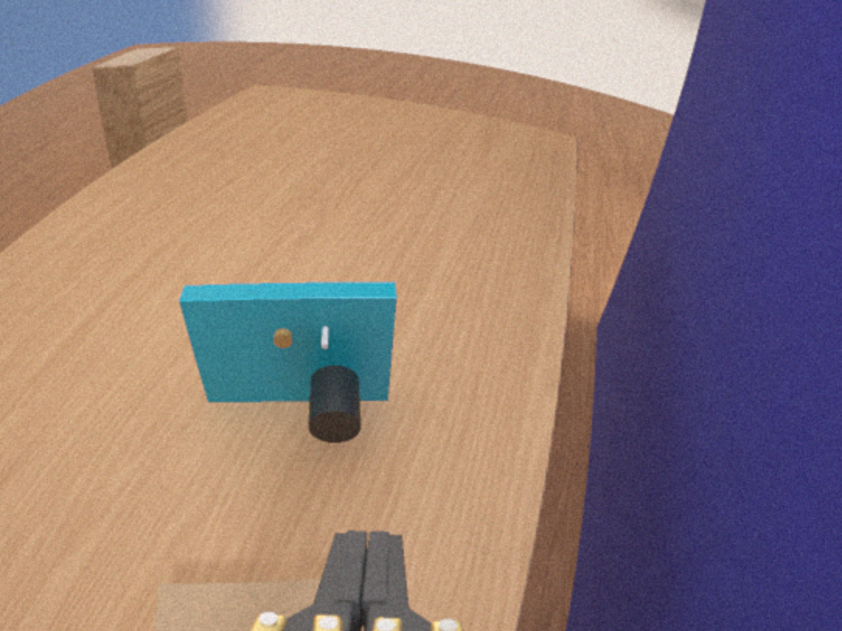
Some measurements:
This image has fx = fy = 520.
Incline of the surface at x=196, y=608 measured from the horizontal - 0 deg
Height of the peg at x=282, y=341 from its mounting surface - 0.8 cm
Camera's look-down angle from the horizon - 40 deg
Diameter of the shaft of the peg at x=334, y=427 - 5.3 cm
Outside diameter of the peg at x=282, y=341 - 1.8 cm
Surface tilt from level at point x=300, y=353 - 90 deg
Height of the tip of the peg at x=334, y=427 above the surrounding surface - 6.1 cm
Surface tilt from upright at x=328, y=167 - 90 deg
